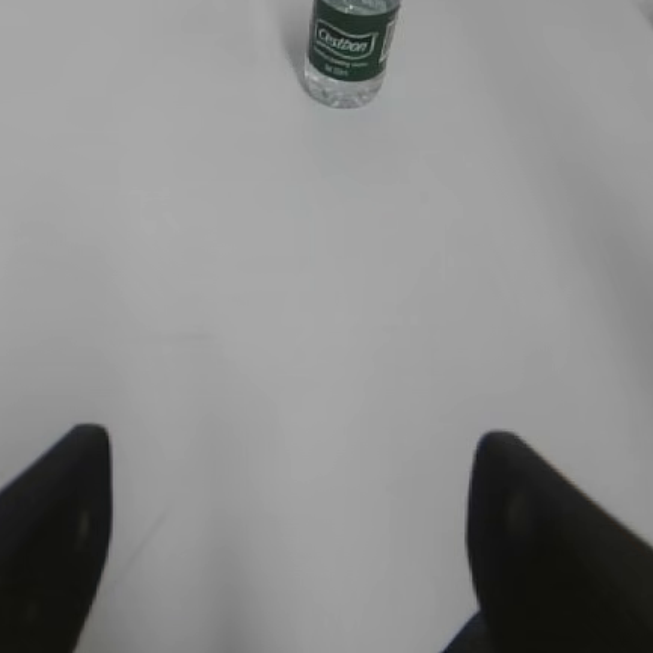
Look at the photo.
Q1. Tell me if the tool tip is pointed at the bottle with no more than 42 mm of miss.
A1. no

Q2. Forward gap along the gripper's axis between gripper tips and the bottle?
A2. 394 mm

